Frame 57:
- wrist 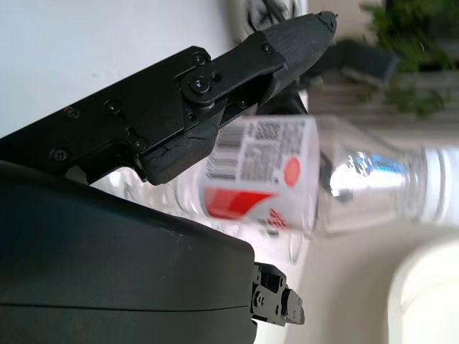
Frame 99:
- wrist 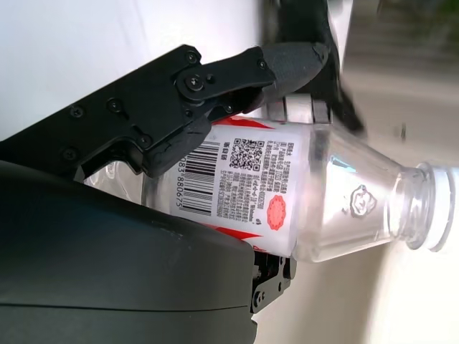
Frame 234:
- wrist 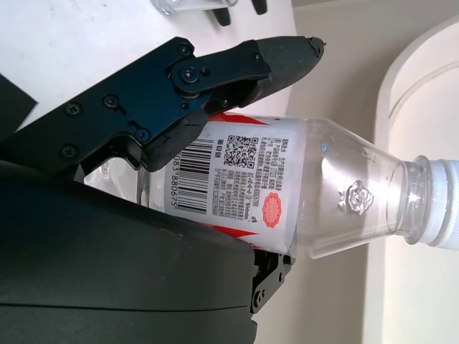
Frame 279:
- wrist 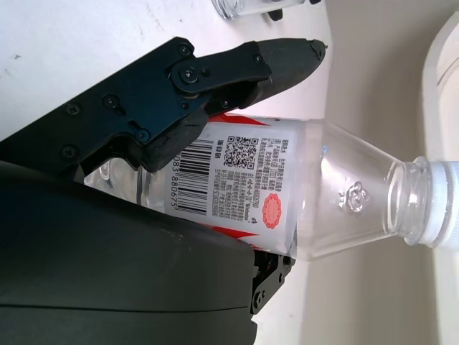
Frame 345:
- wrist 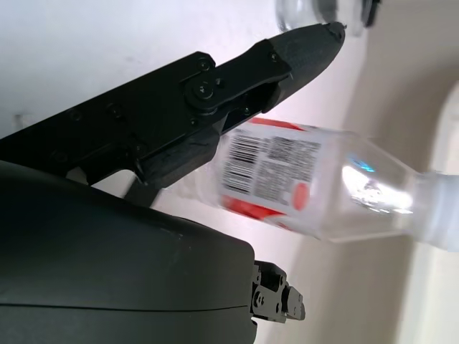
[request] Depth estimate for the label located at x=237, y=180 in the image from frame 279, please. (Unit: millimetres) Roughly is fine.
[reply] About 94 millimetres.
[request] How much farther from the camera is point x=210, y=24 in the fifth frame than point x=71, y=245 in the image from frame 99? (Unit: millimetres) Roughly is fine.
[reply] 163 millimetres.
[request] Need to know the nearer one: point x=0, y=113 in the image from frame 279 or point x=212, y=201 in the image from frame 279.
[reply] Point x=212, y=201 in the image from frame 279.
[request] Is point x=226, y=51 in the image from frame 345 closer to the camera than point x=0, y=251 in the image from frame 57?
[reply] No.
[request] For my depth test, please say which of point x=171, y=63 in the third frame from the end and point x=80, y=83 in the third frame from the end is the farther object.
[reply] Point x=80, y=83 in the third frame from the end.
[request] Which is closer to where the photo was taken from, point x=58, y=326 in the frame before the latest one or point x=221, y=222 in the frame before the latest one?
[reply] Point x=58, y=326 in the frame before the latest one.
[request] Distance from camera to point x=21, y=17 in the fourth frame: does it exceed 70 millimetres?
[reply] Yes.
